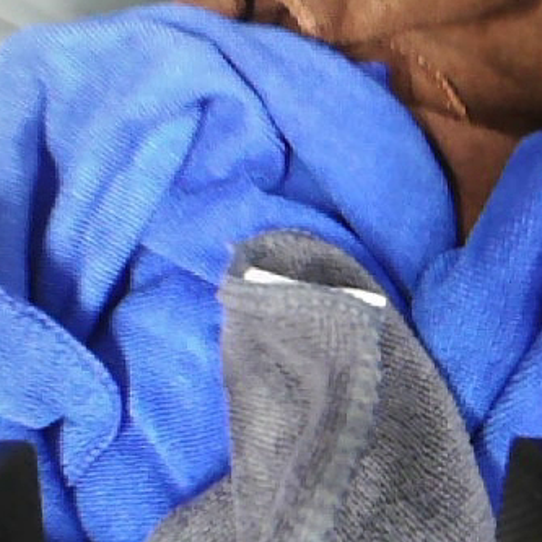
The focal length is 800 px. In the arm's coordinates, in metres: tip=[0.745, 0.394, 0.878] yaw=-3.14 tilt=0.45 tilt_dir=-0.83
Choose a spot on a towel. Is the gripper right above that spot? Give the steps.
Towel: at (321, 487)
Spot straight below the gripper: (293, 473)
Error right in the image ≈ 0.005 m
Error up in the image ≈ -0.002 m
Image right, in the arm's axes = (cos(yaw), sin(yaw)) = (cos(-3.14), sin(-3.14)) = (-1.000, -0.002)
Image up, in the arm's axes = (-sin(yaw), cos(yaw)) = (0.002, -1.000)
Move = error right · image right + error up · image up = 0.005 · (-1.000, -0.002) + (-0.002) · (0.002, -1.000) = (-0.005, 0.002) m
Goal = tip + move = (0.745, 0.394) + (-0.005, 0.002) = (0.740, 0.396) m
Length of the move = √((-0.005)² + 0.002²) = 0.005 m
Lined up (within 0.02 m)? 0.005 < 0.02, so yes
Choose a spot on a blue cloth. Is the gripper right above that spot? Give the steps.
Blue cloth: at (127, 178)
Spot straight below the gripper: (293, 473)
Error right in the image ≈ -0.061 m
Error up in the image ≈ 0.056 m
Image right, in the arm's axes = (cos(yaw), sin(yaw)) = (cos(-3.14), sin(-3.14)) = (-1.000, -0.002)
Image up, in the arm's axes = (-sin(yaw), cos(yaw)) = (0.002, -1.000)
Move = error right · image right + error up · image up = -0.061 · (-1.000, -0.002) + 0.056 · (0.002, -1.000) = (0.061, -0.056) m
Goal = tip + move = (0.745, 0.394) + (0.061, -0.056) = (0.806, 0.338) m
Length of the move = √(0.061² + (-0.056)²) = 0.083 m
Lined up (within 0.02 m)? 0.083 ≥ 0.02, so no
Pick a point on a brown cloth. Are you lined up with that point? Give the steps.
Brown cloth: at (467, 15)
Spot straight below the gripper: (293, 473)
Error right in the image ≈ 0.020 m
Error up in the image ≈ 0.102 m
Image right, in the arm's axes = (cos(yaw), sin(yaw)) = (cos(-3.14), sin(-3.14)) = (-1.000, -0.002)
Image up, in the arm's axes = (-sin(yaw), cos(yaw)) = (0.002, -1.000)
Move = error right · image right + error up · image up = 0.020 · (-1.000, -0.002) + 0.102 · (0.002, -1.000) = (-0.020, -0.102) m
Goal = tip + move = (0.745, 0.394) + (-0.020, -0.102) = (0.725, 0.292) m
Length of the move = √((-0.020)² + (-0.102)²) = 0.104 m
Lined up (within 0.02 m)? 0.104 ≥ 0.02, so no
